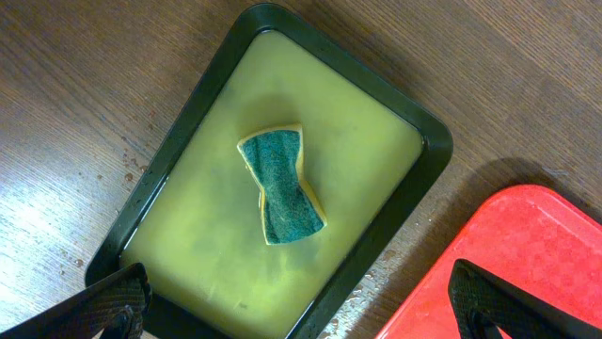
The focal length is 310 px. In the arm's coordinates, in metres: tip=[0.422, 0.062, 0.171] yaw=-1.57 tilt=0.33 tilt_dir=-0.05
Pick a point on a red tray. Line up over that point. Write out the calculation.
Red tray: at (530, 238)
Going straight down, the gripper lands at: (297, 189)
Gap right in the picture: about 0.217 m
Gap up in the picture: about -0.051 m
Picture right, in the arm's axes = (cos(yaw), sin(yaw)) = (cos(-1.57), sin(-1.57)) = (0.001, -1.000)
Picture up, in the arm's axes = (-sin(yaw), cos(yaw)) = (1.000, 0.001)
Move = gap right * picture right + gap up * picture up = 0.217 * (0.001, -1.000) + (-0.051) * (1.000, 0.001) = (-0.051, -0.217) m
Target = tip + move = (0.422, 0.062) + (-0.051, -0.217) = (0.371, -0.155) m
Length of the move = sqrt((-0.051)^2 + (-0.217)^2) = 0.223 m
Lined up before the move (within 0.02 m)? 0.223 >= 0.02, so no
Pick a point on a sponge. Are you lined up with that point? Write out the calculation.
Sponge: at (293, 217)
Going straight down, the gripper lands at: (297, 189)
Gap right in the picture: about -0.003 m
Gap up in the picture: about -0.023 m
Picture right, in the arm's axes = (cos(yaw), sin(yaw)) = (cos(-1.57), sin(-1.57)) = (0.001, -1.000)
Picture up, in the arm's axes = (-sin(yaw), cos(yaw)) = (1.000, 0.001)
Move = gap right * picture right + gap up * picture up = -0.003 * (0.001, -1.000) + (-0.023) * (1.000, 0.001) = (-0.023, 0.003) m
Target = tip + move = (0.422, 0.062) + (-0.023, 0.003) = (0.399, 0.065) m
Length of the move = sqrt((-0.023)^2 + 0.003^2) = 0.023 m
Lined up (within 0.02 m)? 0.023 >= 0.02, so no
